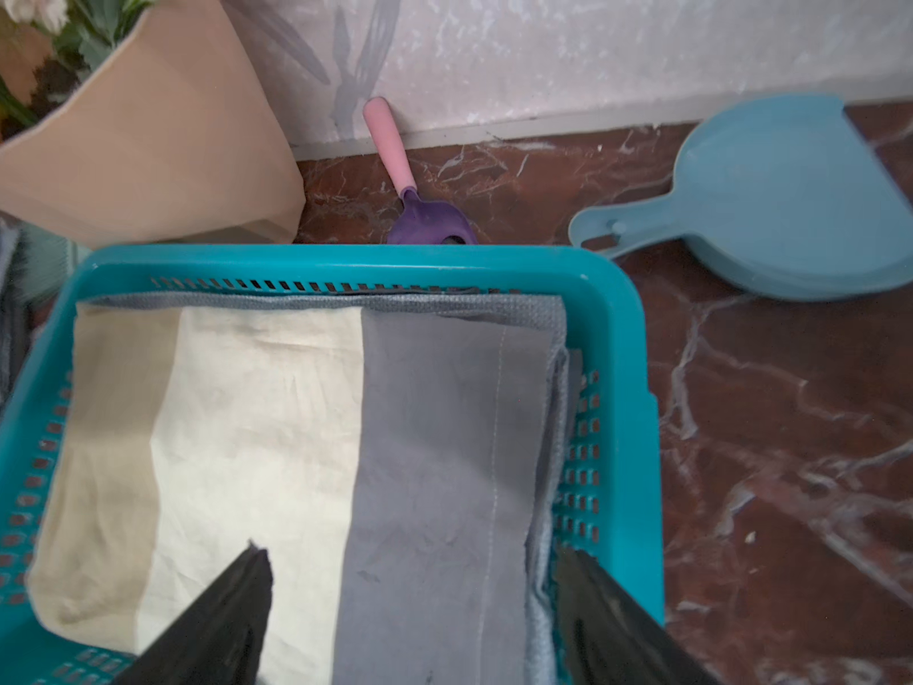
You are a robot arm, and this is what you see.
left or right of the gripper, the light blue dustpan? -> Right
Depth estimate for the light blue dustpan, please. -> Approx. 25.6 centimetres
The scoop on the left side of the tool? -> Yes
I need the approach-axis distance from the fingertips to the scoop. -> Approx. 31.5 centimetres
